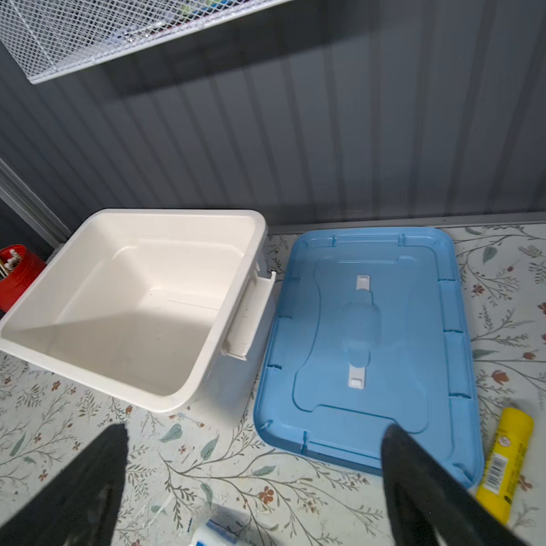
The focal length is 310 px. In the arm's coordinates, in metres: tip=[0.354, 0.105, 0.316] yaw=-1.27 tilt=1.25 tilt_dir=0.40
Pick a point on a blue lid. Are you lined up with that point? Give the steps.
Blue lid: at (368, 361)
Spot straight below the gripper: (337, 535)
Offset right in the picture ≈ 0.070 m
Offset up in the picture ≈ 0.159 m
Picture right, in the arm's axes = (cos(yaw), sin(yaw)) = (cos(-1.27), sin(-1.27)) = (0.296, -0.955)
Picture up, in the arm's axes = (-sin(yaw), cos(yaw)) = (0.955, 0.296)
Move = offset right · picture right + offset up · picture up = 0.070 · (0.296, -0.955) + 0.159 · (0.955, 0.296) = (0.173, -0.020) m
Target = tip + move = (0.354, 0.105) + (0.173, -0.020) = (0.527, 0.085) m
Distance to move = √(0.173² + (-0.020)²) = 0.174 m
Lined up (within 0.02 m)? 0.174 ≥ 0.02, so no
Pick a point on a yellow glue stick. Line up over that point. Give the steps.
Yellow glue stick: at (504, 461)
Spot straight below the gripper: (337, 535)
Offset right in the picture ≈ 0.163 m
Offset up in the picture ≈ 0.043 m
Picture right, in the arm's axes = (cos(yaw), sin(yaw)) = (cos(-1.27), sin(-1.27)) = (0.296, -0.955)
Picture up, in the arm's axes = (-sin(yaw), cos(yaw)) = (0.955, 0.296)
Move = offset right · picture right + offset up · picture up = 0.163 · (0.296, -0.955) + 0.043 · (0.955, 0.296) = (0.089, -0.143) m
Target = tip + move = (0.354, 0.105) + (0.089, -0.143) = (0.443, -0.038) m
Distance to move = √(0.089² + (-0.143)²) = 0.168 m
Lined up before the move (within 0.02 m)? 0.168 ≥ 0.02, so no
